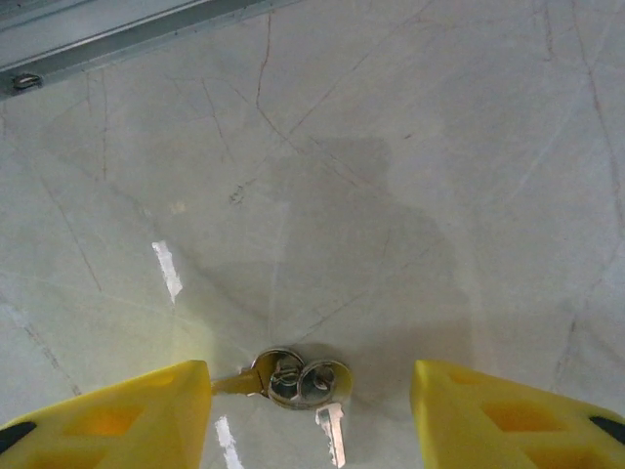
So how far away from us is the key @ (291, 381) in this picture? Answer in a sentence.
The camera is 9.7 centimetres from the key @ (291, 381).
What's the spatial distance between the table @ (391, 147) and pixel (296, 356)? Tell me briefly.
About 5.6 centimetres.
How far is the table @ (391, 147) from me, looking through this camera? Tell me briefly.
Looks like 9.0 centimetres.
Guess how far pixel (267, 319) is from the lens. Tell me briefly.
Looks like 9.7 centimetres.
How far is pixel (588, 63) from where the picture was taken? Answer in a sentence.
The camera is 8.6 centimetres from pixel (588, 63).
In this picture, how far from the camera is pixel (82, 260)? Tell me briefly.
9.7 centimetres.
